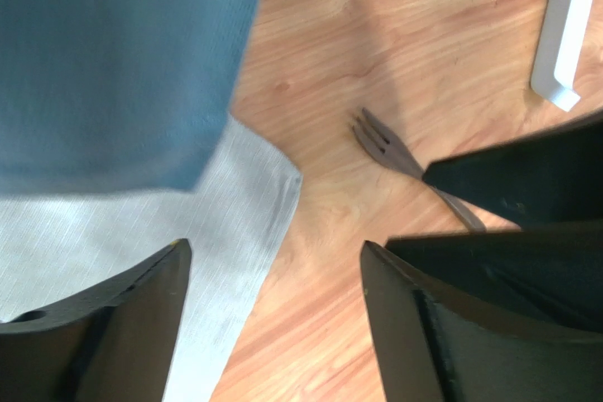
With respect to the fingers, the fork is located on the right.
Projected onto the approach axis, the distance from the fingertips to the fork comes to 11 cm.
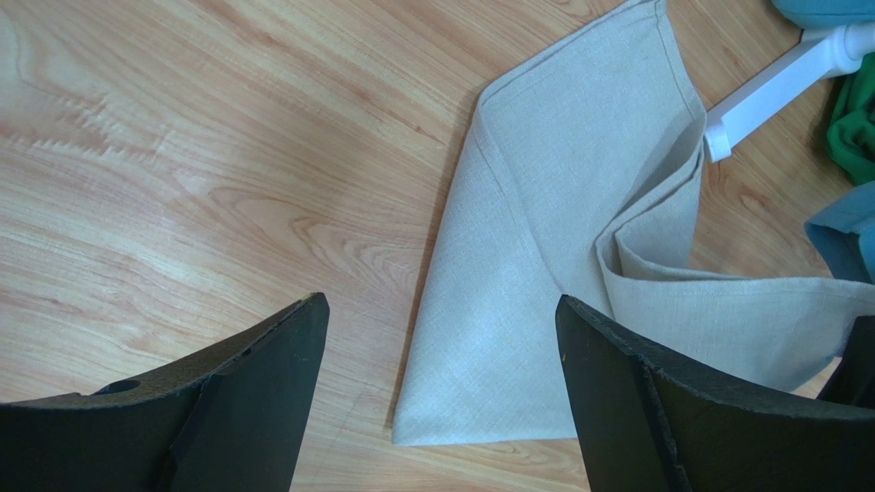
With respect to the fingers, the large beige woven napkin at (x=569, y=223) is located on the right.
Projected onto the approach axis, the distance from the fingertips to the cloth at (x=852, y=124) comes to 25 cm.
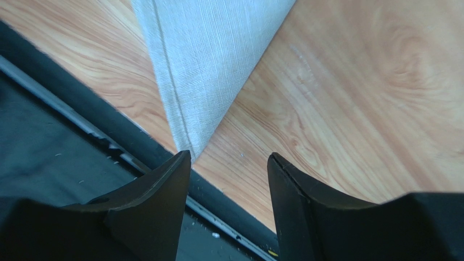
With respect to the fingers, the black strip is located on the left.
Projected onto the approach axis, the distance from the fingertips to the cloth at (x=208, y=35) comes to 6 cm.
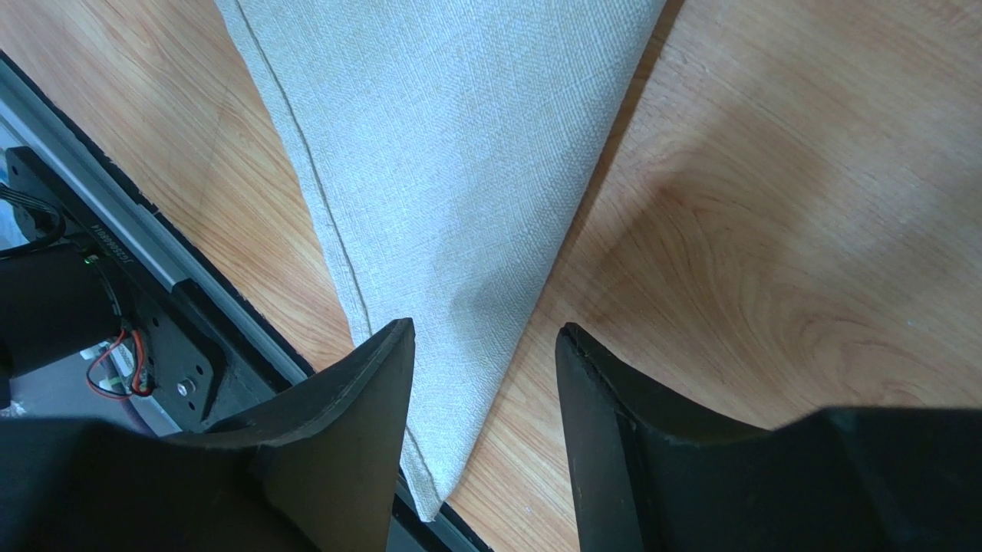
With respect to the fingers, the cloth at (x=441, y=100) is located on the left.
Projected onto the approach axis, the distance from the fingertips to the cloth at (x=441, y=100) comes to 5 cm.
